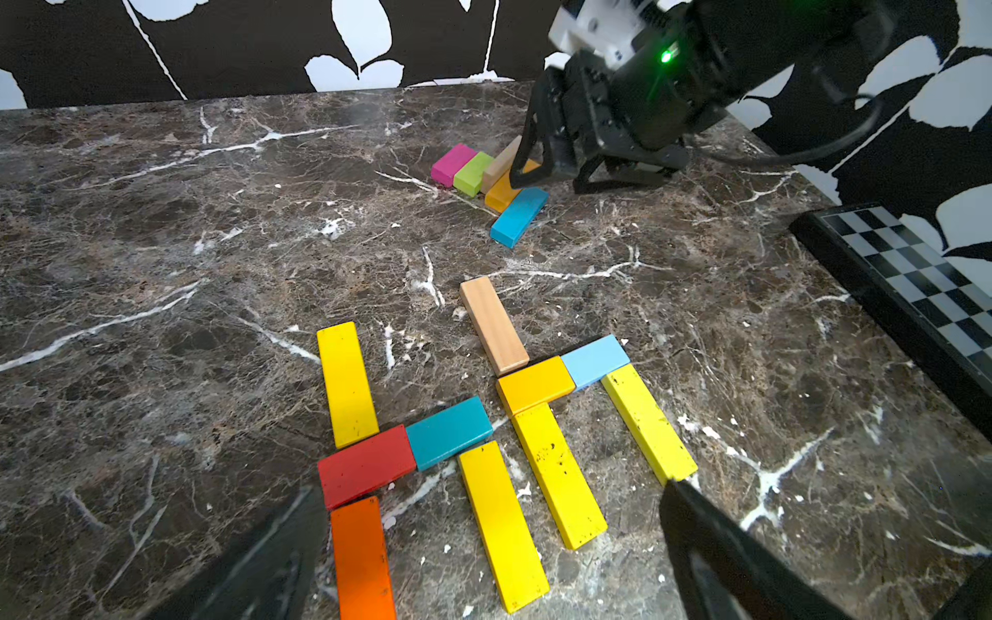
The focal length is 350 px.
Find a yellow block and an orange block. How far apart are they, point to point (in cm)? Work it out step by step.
Yellow block: pixel (345, 384), depth ≈ 26.4 cm
Orange block: pixel (360, 559), depth ≈ 21.0 cm
Offset in the image plane ≈ 9.2 cm
Depth offset = 26.4 - 21.0 = 5.4 cm
Total distance = sqrt(offset in the image plane^2 + depth offset^2) = sqrt(9.2^2 + 5.4^2) = 10.7 cm
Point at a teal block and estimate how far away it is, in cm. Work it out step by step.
Position in the image: (447, 431)
Opposite edges: (412, 450), (487, 416)
Size in the image = sqrt((487 - 412)^2 + (450 - 416)^2) = 82 px
True size ≈ 5.9 cm
Depth = focal length * true size / size in the image = 350 * 5.9 / 82 = 25.2 cm
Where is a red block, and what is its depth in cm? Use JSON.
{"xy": [366, 464], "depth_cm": 23.6}
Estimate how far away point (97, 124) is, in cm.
38.5
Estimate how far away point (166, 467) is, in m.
0.230
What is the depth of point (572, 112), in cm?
22.3
